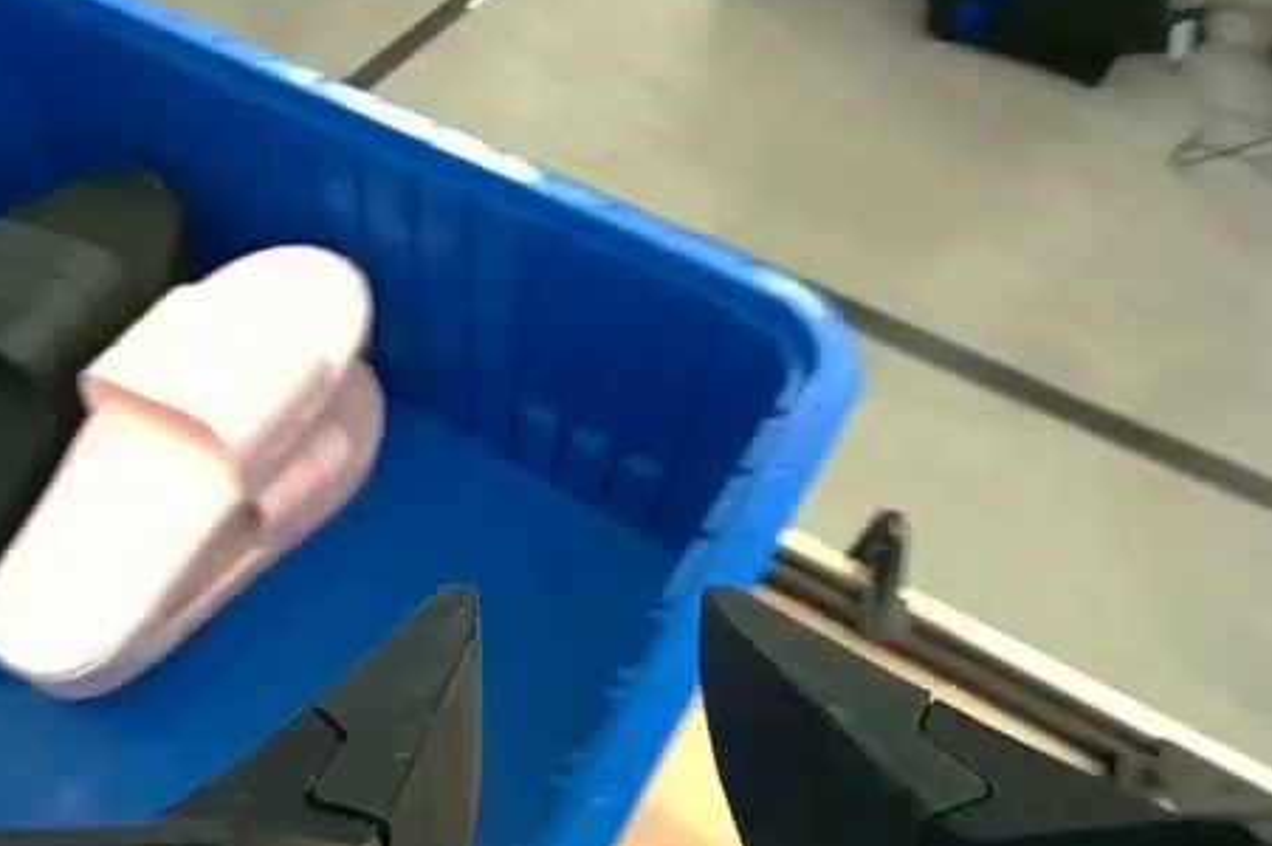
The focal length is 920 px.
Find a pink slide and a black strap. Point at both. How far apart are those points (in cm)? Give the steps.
Pink slide: pixel (224, 452), depth ≈ 43.4 cm
Black strap: pixel (9, 311), depth ≈ 44.5 cm
Offset in the image plane ≈ 12.9 cm
Depth offset = 44.5 - 43.4 = 1.1 cm
Distance = sqrt(offset in the image plane^2 + depth offset^2) = sqrt(12.9^2 + 1.1^2) = 12.9 cm
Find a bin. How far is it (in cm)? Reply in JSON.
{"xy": [619, 373], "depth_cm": 45.2}
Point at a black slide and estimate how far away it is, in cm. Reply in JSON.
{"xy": [66, 269], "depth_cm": 45.9}
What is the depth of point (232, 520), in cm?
45.6
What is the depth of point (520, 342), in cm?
47.6
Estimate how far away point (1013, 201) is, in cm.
206.4
